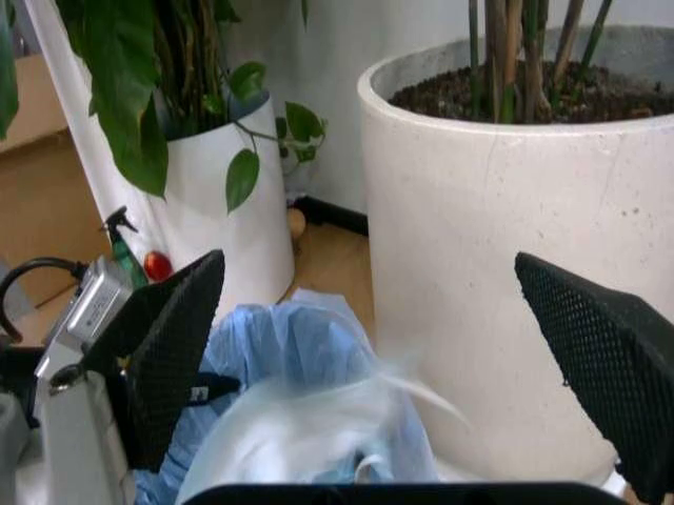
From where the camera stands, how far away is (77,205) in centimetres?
115.6

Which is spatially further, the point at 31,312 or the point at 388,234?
the point at 31,312

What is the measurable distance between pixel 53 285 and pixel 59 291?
0.026m

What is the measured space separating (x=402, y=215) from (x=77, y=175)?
1221 millimetres

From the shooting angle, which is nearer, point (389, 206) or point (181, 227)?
point (389, 206)

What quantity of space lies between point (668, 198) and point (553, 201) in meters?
0.081

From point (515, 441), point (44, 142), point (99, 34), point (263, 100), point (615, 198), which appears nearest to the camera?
point (615, 198)

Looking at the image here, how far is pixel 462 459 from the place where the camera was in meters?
0.450

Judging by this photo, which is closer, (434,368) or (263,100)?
(434,368)

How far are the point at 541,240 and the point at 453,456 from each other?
274mm

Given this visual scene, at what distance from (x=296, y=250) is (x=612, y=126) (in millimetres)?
994

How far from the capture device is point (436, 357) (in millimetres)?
409

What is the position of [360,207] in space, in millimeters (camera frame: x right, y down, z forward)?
(91, -124, 1174)

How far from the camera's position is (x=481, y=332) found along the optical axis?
0.354 meters

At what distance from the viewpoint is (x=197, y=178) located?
29.92 inches

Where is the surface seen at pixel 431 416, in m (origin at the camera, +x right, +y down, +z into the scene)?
(0.129, 0.159, 0.452)

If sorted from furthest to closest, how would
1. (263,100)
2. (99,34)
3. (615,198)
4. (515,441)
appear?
(263,100) > (99,34) > (515,441) > (615,198)

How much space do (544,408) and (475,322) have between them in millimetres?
107

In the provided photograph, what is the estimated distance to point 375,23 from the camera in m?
0.907

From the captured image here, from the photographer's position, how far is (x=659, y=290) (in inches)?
11.80

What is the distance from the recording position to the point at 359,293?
99.6 cm

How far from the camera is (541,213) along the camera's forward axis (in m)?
0.279

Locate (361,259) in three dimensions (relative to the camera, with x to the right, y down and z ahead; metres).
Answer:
(0.089, 0.008, 1.103)
